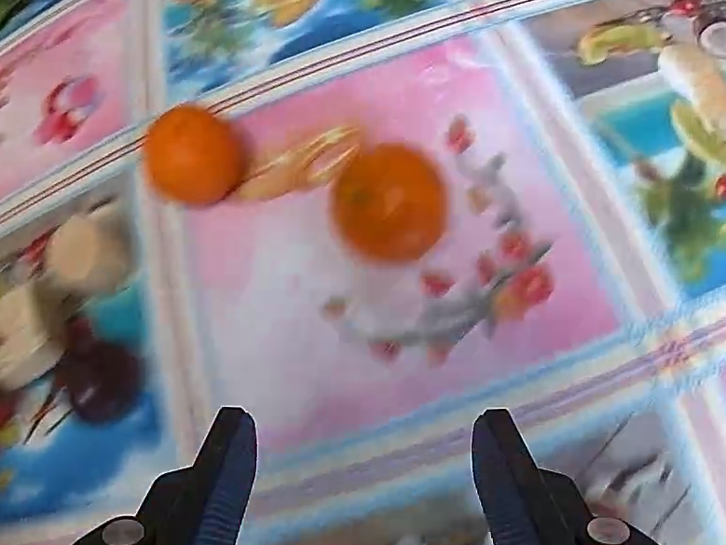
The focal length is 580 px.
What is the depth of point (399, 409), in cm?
16.2
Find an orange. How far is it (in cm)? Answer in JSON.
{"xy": [389, 199], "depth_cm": 15.6}
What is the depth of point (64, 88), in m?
0.26
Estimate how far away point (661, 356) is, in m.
0.15
